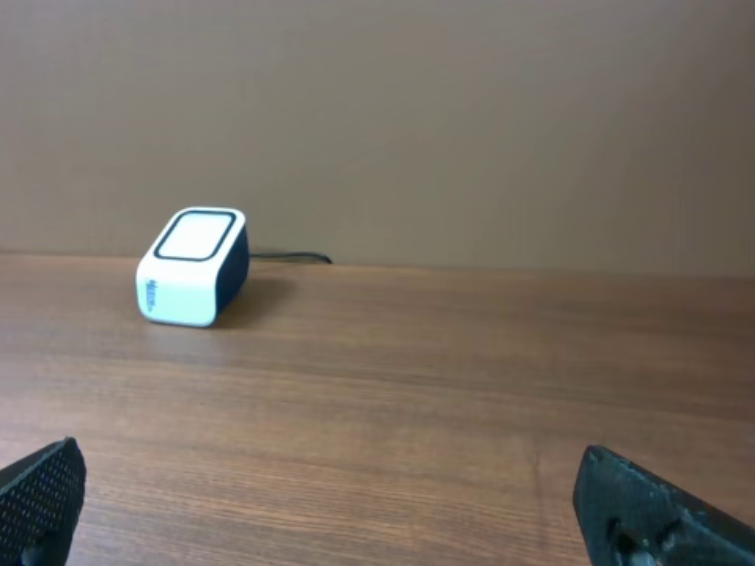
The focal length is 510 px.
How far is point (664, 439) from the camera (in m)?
0.348
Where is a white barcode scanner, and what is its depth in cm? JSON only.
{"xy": [194, 266], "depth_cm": 50.0}
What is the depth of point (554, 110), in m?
0.522
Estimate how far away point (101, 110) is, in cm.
61.0
